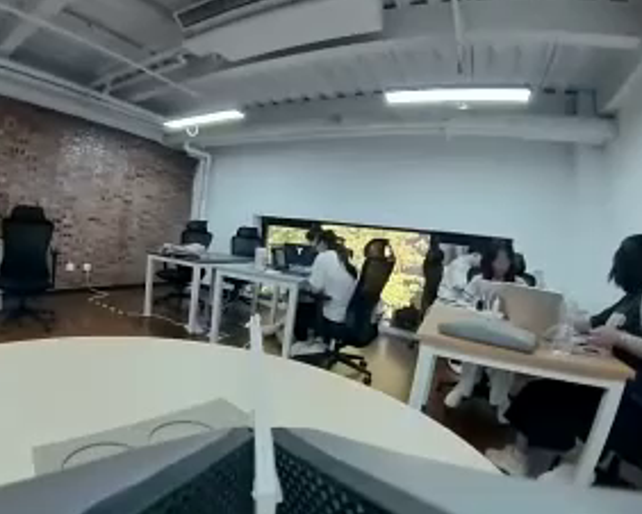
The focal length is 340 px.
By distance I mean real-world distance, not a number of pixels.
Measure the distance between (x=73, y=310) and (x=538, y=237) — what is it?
4.88 meters

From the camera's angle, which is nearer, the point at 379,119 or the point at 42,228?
the point at 42,228

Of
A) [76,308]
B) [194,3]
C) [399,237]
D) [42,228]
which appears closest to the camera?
[194,3]

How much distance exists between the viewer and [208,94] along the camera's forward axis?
149.08 inches

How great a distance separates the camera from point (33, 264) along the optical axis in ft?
8.05

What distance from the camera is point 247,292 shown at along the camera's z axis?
182.55 inches

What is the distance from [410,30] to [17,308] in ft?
13.53

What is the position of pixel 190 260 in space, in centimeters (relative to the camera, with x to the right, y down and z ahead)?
(-118.3, 3.4, 296.4)

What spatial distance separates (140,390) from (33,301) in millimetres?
3699

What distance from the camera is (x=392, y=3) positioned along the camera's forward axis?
7.358 feet

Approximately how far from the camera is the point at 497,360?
3.580 feet

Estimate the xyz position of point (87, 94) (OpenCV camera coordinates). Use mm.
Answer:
(-2522, -1859, 3027)

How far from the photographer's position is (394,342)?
3.74m

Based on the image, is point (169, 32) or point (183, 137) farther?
point (183, 137)

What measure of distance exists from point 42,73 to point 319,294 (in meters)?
3.47

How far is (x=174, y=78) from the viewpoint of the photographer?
10.112 ft

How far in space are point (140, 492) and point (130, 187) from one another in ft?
16.34

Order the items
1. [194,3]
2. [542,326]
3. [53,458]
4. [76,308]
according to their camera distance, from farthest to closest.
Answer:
[76,308]
[194,3]
[542,326]
[53,458]

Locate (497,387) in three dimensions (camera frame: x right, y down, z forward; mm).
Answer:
(1093, 783, 1996)

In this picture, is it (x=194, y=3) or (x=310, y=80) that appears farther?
(x=310, y=80)

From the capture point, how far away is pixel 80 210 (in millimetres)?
3564

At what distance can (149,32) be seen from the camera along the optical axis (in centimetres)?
257.1

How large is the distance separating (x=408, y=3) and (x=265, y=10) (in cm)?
106.2
